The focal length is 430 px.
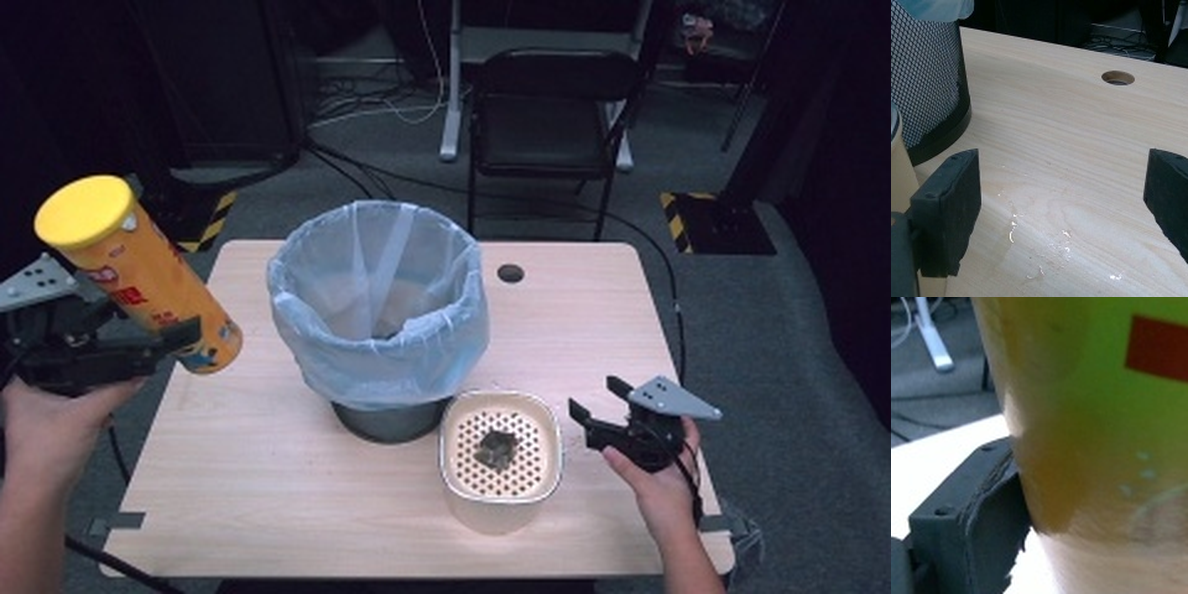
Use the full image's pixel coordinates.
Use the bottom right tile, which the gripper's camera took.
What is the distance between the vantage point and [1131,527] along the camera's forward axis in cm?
5.9

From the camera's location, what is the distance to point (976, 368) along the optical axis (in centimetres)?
195.1

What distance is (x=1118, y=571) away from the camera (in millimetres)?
68

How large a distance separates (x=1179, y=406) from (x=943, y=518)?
4.5cm

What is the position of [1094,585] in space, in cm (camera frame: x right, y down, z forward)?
(1.0, 2.5, 7.6)

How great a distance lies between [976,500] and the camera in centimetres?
7.7

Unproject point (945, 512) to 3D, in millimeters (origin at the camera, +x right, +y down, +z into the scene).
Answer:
(-15, 11, 75)

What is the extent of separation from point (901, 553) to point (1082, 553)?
0.027 meters

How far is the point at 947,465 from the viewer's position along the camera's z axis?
569 mm

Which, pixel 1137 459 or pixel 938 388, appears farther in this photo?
pixel 938 388

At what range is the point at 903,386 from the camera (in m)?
1.881

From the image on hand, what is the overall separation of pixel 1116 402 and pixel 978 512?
3.9cm

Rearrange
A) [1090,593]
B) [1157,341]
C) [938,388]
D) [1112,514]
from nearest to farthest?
[1157,341] → [1112,514] → [1090,593] → [938,388]

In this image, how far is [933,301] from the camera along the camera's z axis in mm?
2351

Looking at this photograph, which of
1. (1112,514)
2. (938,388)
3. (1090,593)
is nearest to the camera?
(1112,514)

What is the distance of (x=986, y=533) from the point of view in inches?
3.07

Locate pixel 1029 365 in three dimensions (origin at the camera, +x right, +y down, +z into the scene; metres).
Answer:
(-0.001, -0.009, 0.049)

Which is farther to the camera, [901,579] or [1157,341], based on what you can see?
[901,579]

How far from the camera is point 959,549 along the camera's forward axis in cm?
7.3

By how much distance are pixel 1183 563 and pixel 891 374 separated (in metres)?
2.010

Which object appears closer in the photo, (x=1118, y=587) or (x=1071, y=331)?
(x=1071, y=331)

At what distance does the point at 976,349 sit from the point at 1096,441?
2.088 meters

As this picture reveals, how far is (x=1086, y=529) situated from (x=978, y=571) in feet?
0.071
